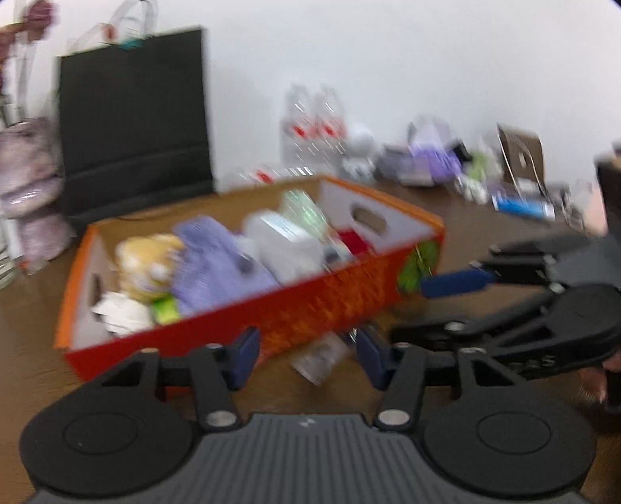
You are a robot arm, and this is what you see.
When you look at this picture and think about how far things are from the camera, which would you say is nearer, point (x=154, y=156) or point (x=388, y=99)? point (x=154, y=156)
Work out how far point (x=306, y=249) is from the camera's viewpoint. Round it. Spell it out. ten inches
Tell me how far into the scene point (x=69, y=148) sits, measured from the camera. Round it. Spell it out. twelve inches
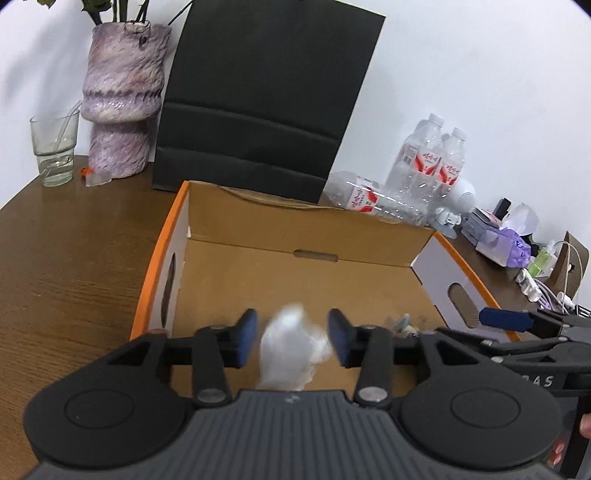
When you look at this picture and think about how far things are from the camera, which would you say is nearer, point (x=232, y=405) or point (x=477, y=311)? point (x=232, y=405)
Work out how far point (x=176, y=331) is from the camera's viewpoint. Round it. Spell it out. eight inches
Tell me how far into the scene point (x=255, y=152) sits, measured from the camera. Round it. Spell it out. fourteen inches
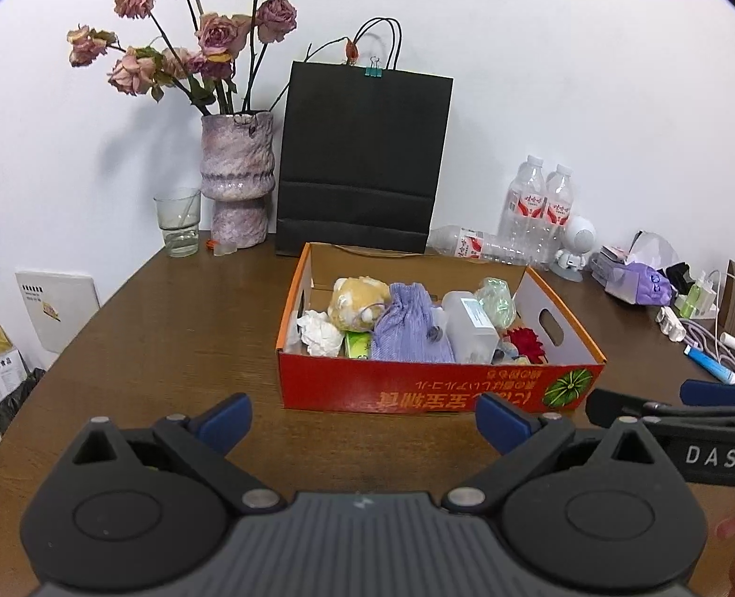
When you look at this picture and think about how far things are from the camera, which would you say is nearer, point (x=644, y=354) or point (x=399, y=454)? point (x=399, y=454)
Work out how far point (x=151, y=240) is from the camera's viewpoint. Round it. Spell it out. twenty-eight inches
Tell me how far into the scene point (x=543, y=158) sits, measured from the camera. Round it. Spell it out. twenty-four inches
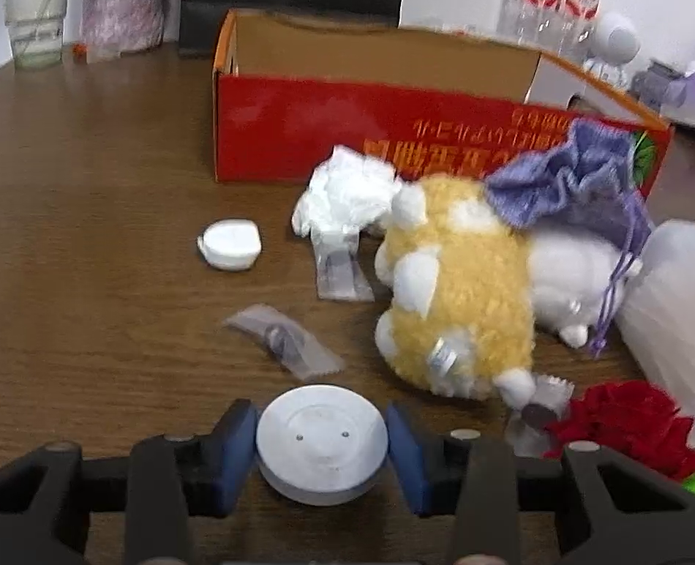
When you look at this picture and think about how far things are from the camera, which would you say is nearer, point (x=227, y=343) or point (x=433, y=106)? point (x=227, y=343)
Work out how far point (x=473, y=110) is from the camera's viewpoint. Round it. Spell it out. thirteen inches
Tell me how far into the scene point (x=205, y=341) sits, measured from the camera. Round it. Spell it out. nine inches
